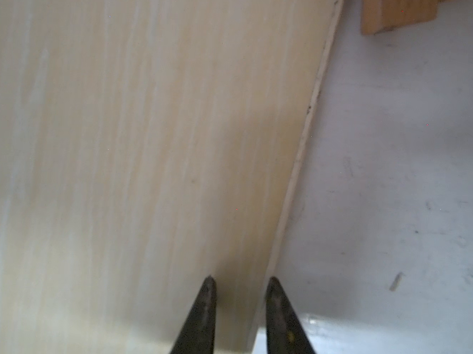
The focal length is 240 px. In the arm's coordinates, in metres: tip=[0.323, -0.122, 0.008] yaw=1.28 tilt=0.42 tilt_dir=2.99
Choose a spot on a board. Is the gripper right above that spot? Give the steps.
Board: pixel (109, 77)
Where the gripper would land: (239, 289)
Offset right in the picture ≈ -0.050 m
Offset up in the picture ≈ 0.078 m
Picture right, in the arm's axes = (cos(yaw), sin(yaw)) = (cos(1.28), sin(1.28)) = (0.287, 0.958)
Picture up, in the arm's axes = (-sin(yaw), cos(yaw)) = (-0.958, 0.287)
Move = offset right × picture right + offset up × picture up = -0.050 × (0.287, 0.958) + 0.078 × (-0.958, 0.287) = (-0.089, -0.026) m
New position = tip + move = (0.323, -0.122) + (-0.089, -0.026) = (0.234, -0.148) m
Distance to move = √((-0.089)² + (-0.026)²) = 0.093 m
Lined up (within 0.02 m)? 0.093 ≥ 0.02, so no
